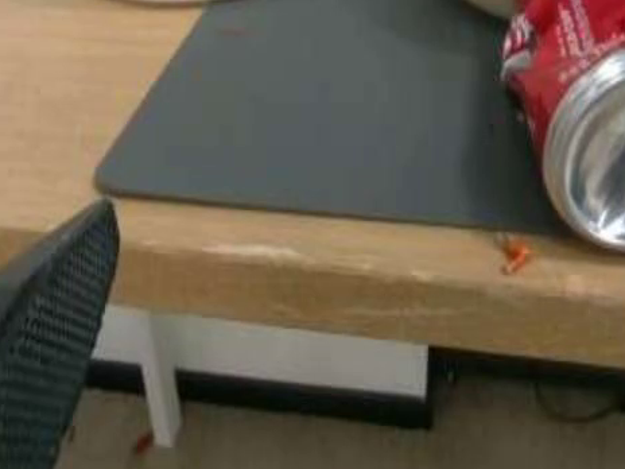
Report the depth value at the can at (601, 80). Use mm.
193 millimeters
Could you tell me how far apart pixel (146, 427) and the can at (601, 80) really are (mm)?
1055 millimeters
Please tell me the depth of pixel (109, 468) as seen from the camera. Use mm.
1096 millimeters
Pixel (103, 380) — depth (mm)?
1210 millimeters
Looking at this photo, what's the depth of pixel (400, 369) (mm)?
1131 millimeters
